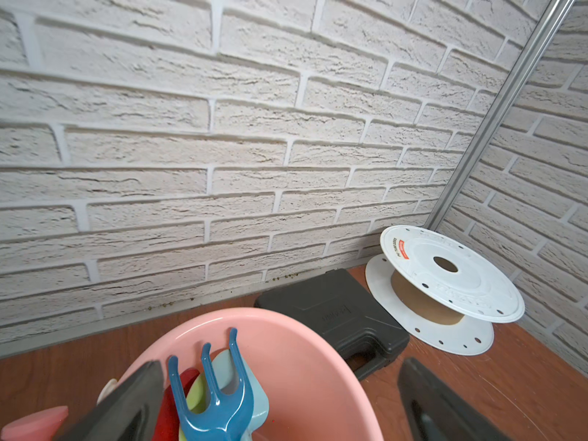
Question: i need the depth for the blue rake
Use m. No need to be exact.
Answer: 0.24

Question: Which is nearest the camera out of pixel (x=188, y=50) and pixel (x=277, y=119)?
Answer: pixel (x=188, y=50)

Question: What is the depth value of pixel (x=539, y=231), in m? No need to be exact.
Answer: 0.64

